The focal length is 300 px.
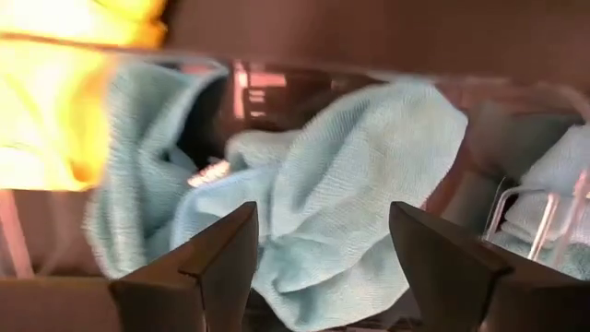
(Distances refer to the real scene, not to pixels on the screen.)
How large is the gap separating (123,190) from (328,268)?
0.121 metres

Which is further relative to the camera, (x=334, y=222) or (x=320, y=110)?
(x=320, y=110)

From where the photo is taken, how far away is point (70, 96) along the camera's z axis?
0.203 meters

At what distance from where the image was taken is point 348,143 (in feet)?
0.508

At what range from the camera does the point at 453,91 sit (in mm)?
216

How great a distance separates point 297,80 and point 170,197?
117 mm

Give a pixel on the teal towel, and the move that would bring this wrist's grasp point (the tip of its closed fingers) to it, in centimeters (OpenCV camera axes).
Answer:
(350, 194), offset (1.8, -0.6, 5.0)

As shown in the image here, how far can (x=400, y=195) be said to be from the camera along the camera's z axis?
0.533 feet

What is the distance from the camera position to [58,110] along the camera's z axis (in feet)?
0.675

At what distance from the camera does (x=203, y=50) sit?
0.689ft

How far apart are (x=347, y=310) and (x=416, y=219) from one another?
0.130 m

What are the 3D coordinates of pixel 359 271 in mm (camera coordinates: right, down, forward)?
(39, 65, 189)

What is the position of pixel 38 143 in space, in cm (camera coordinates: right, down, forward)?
(-18.8, -1.9, 21.4)

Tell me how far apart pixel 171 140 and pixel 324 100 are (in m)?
0.109

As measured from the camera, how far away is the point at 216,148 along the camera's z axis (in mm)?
232

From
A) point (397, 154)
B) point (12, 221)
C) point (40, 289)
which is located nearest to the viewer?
point (40, 289)

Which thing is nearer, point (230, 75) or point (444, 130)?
point (444, 130)

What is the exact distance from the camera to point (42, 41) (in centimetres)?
19.1
